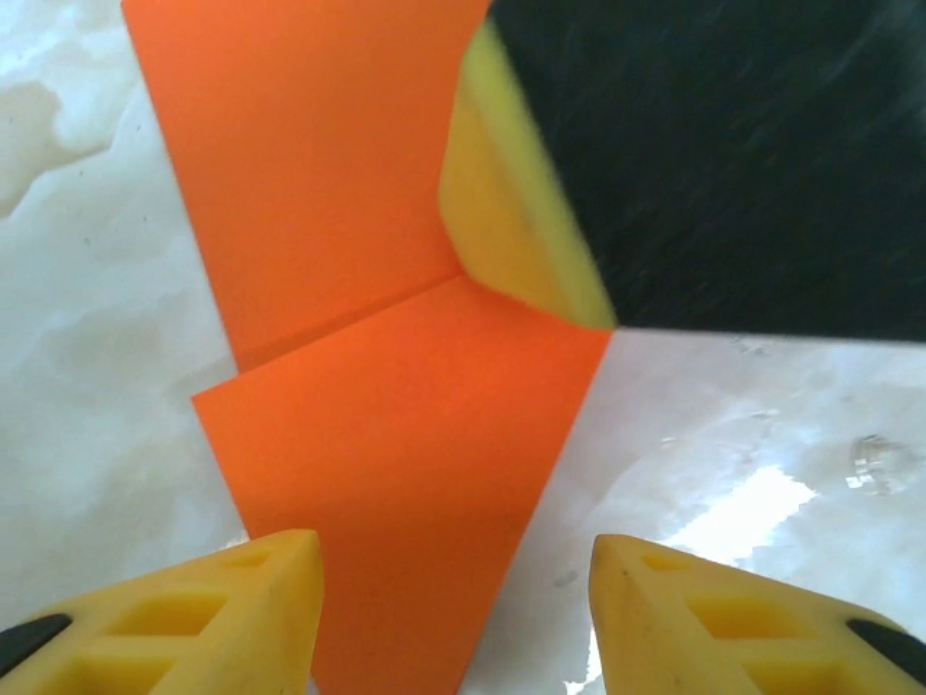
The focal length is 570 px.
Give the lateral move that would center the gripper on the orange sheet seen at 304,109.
36 millimetres left.
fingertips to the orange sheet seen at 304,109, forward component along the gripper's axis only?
75 millimetres.
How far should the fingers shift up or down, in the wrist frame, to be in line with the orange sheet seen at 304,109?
65 millimetres up.
